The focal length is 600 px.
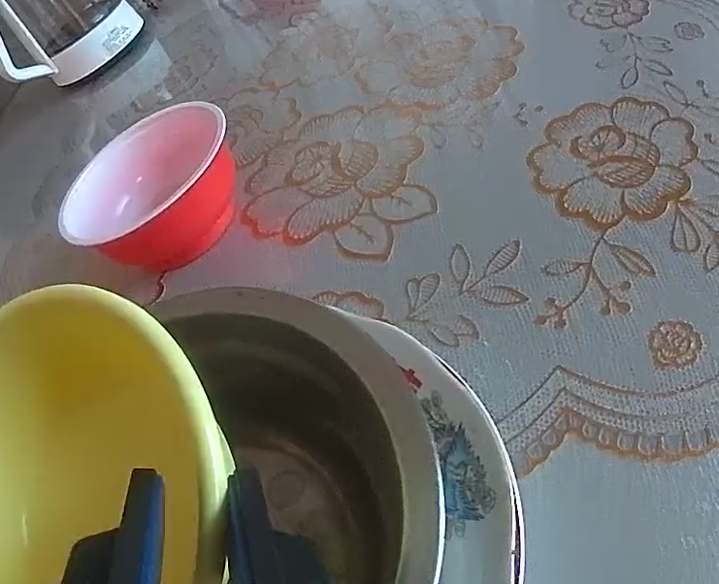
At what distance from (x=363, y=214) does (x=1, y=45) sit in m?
0.507

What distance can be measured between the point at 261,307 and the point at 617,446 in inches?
5.25

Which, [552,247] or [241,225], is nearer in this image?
[552,247]

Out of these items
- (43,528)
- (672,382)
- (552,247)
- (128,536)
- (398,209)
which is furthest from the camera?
(398,209)

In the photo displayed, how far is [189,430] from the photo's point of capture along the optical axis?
11.8cm

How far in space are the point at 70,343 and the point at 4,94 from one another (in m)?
2.369

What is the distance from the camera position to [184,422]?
0.118 meters

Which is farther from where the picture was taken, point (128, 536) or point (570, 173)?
point (570, 173)

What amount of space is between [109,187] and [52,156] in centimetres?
23.5

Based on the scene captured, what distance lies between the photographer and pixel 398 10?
439 millimetres

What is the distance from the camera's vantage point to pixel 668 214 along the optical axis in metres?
0.241

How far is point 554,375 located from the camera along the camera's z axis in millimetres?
218

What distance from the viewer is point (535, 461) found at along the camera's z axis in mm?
200

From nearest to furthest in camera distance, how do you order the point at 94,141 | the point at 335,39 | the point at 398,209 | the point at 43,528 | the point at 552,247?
the point at 43,528 → the point at 552,247 → the point at 398,209 → the point at 335,39 → the point at 94,141

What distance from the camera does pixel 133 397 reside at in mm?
158

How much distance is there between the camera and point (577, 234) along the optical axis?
0.253m

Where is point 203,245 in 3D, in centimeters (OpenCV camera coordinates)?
(-8.8, -2.7, 33.1)

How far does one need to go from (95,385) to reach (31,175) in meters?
0.465

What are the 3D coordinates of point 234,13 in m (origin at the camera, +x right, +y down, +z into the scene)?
(-0.114, -0.292, 0.565)

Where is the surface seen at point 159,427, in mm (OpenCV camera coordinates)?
(-53, 36, 150)

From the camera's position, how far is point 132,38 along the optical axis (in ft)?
2.032

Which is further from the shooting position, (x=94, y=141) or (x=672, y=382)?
(x=94, y=141)

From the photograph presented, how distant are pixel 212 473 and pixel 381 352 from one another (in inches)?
2.57
